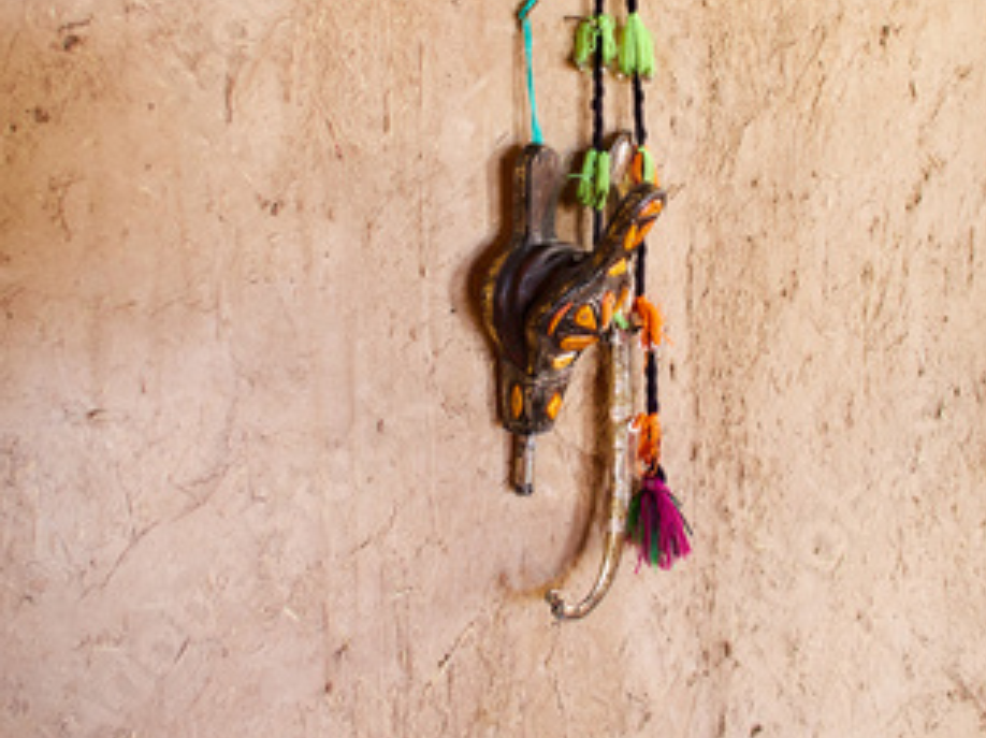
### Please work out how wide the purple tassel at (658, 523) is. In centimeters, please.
6 centimeters.

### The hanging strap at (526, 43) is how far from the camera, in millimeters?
975 millimeters.

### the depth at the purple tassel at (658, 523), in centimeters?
106 centimeters.

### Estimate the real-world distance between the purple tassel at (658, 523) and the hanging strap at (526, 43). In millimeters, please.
516 millimeters.

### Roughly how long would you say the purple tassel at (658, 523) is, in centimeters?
10 centimeters.

